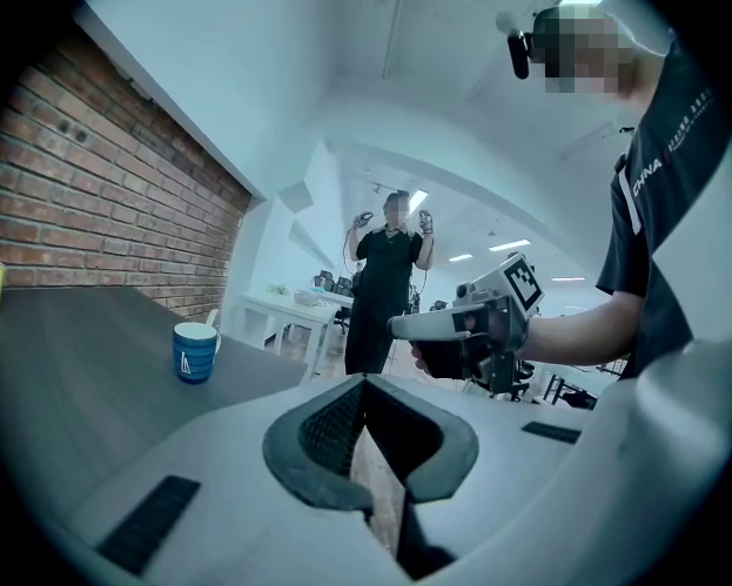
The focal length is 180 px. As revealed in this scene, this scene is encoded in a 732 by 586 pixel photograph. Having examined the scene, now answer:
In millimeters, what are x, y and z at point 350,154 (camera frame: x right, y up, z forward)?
(-139, 1263, 1364)

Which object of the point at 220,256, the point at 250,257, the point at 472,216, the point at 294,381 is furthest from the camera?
the point at 472,216

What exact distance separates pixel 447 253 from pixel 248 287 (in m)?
4.861

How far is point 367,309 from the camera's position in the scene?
1065 mm

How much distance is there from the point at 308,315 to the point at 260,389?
28.63 inches

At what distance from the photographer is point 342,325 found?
373.7 centimetres

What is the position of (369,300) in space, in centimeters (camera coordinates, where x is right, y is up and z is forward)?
(2.1, -4.2, 106.0)

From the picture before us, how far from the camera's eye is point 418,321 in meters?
0.169

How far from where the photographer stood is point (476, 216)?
3343 millimetres

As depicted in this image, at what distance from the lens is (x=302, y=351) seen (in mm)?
2203

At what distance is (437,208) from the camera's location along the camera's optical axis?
11.657 ft

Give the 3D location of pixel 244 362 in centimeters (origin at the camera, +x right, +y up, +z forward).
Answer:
(-28.5, -16.5, 35.7)

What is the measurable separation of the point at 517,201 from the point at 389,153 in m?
1.348

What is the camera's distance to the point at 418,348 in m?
0.205

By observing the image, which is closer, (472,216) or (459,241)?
(472,216)

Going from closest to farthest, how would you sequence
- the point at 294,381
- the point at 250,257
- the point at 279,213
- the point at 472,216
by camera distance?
1. the point at 294,381
2. the point at 250,257
3. the point at 279,213
4. the point at 472,216

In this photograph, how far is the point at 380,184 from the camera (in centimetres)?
320.3

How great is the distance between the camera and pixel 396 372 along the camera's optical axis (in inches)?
93.70

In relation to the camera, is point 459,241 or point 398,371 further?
point 459,241

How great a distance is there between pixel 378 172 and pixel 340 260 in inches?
112.52

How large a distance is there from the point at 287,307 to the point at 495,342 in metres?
1.054

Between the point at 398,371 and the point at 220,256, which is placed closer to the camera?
the point at 220,256

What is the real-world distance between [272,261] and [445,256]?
4.641 metres
